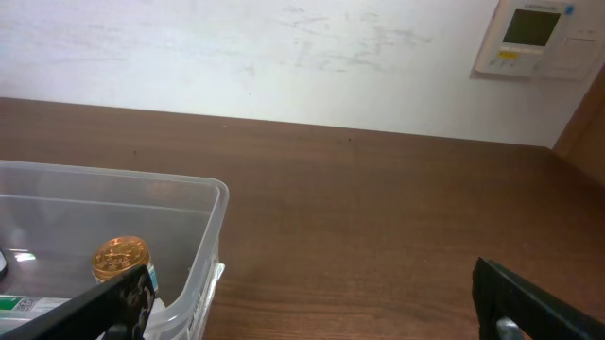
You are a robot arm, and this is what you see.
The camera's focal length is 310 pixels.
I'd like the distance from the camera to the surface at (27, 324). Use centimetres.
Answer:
Close to 6.1 cm.
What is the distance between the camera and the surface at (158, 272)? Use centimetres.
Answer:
About 29.2 cm.
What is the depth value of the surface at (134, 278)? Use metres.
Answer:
0.082 m.
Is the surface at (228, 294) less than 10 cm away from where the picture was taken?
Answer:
no
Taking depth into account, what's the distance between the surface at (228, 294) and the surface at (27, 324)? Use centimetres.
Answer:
Roughly 23.8 cm.
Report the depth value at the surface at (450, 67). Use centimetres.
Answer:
56.6 cm, roughly.
